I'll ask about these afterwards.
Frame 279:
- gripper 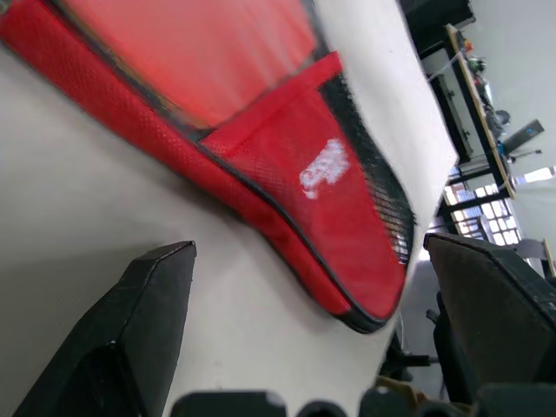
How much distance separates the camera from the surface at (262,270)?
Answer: 0.135 meters
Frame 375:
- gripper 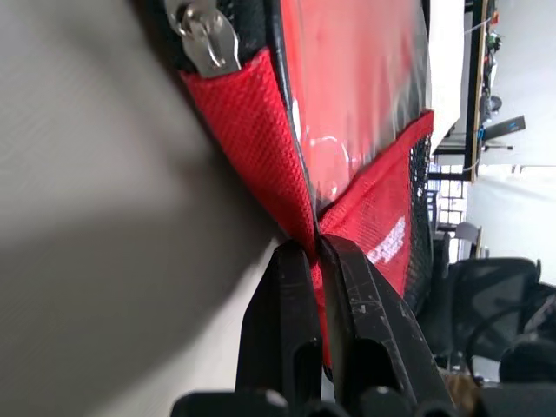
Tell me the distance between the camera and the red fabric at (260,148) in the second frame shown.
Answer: 0.070 meters
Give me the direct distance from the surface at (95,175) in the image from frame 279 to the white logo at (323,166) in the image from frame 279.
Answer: 0.095 meters
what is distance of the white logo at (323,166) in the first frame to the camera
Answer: 0.156 meters
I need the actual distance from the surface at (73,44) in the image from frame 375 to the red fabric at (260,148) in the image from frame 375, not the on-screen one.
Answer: 0.039 meters
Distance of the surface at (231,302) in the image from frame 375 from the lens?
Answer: 0.103 meters
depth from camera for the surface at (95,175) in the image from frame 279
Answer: 0.093 meters
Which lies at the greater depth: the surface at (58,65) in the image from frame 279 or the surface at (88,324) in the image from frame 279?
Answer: the surface at (58,65) in the image from frame 279
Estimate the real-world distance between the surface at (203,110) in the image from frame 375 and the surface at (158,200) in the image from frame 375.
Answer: 0.023 meters
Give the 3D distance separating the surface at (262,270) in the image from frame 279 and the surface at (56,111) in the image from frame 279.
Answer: 0.085 meters
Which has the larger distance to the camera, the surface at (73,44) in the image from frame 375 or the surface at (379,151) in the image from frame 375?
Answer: the surface at (379,151) in the image from frame 375
